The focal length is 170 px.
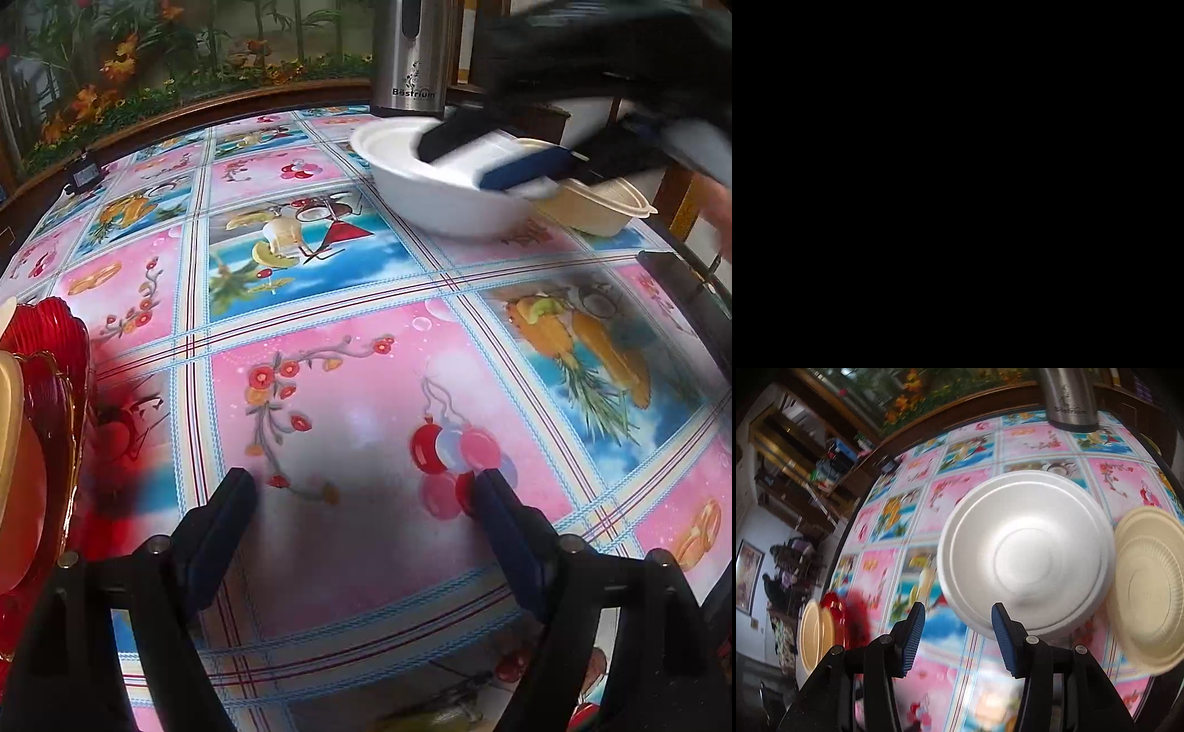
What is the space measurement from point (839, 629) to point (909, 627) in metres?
0.237

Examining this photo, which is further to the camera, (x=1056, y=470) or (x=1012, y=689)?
(x=1056, y=470)

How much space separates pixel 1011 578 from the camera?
158 mm

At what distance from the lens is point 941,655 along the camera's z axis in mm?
171

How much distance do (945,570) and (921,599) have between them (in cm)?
8.5

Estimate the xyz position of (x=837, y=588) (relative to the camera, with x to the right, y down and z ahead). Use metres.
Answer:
(-0.306, 0.069, 0.357)

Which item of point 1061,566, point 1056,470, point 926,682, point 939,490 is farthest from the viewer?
point 939,490

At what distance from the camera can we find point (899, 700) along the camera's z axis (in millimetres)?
166

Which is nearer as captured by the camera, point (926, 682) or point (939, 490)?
point (926, 682)

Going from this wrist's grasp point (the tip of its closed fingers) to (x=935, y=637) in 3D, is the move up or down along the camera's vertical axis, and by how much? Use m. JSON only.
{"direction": "down", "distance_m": 0.051}

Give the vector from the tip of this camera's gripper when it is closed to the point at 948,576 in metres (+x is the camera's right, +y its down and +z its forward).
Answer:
(-0.009, -0.023, 0.020)

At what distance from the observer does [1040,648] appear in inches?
2.49

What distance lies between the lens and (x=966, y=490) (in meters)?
0.260

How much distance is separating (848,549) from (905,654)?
439 millimetres

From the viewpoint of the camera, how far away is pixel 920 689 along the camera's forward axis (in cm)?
16.3

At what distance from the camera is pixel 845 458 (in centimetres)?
118.6

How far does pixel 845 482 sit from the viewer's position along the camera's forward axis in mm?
1300

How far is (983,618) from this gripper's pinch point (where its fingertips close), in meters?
0.023

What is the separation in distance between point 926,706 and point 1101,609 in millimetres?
218

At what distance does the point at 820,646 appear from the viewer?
0.171 metres

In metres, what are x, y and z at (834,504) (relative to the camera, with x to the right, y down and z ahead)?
(-1.575, -0.727, 1.714)

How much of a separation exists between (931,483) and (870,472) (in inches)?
51.15

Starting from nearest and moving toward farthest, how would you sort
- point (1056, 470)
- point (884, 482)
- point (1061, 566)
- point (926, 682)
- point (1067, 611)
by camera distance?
point (1067, 611) < point (1061, 566) < point (926, 682) < point (1056, 470) < point (884, 482)

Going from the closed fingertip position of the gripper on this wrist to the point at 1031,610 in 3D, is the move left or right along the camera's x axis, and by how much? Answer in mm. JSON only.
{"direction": "right", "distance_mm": 62}

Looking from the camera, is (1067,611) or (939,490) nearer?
(1067,611)

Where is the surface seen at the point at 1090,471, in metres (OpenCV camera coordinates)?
(0.193, -0.129, 0.165)

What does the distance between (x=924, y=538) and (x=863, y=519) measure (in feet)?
0.911
